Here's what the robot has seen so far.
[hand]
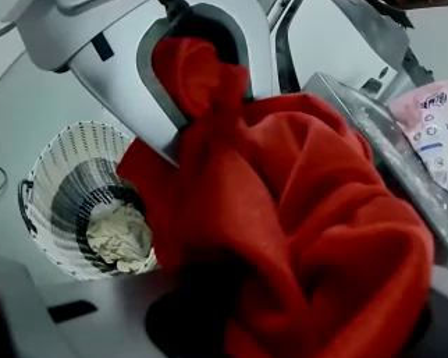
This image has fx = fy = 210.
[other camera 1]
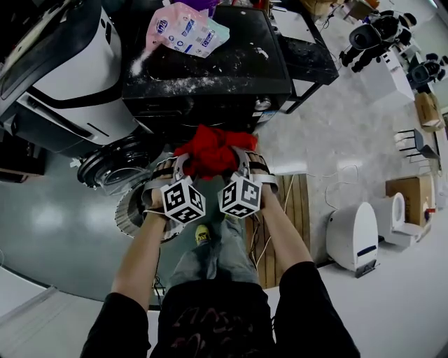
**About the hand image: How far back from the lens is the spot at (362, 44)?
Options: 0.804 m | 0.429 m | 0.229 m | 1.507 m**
0.429 m

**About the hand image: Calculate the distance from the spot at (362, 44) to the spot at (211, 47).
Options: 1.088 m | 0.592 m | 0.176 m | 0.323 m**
0.592 m

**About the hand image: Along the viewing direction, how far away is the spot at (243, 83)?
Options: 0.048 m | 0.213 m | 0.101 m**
0.101 m

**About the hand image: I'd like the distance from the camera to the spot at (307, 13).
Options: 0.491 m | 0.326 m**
0.491 m

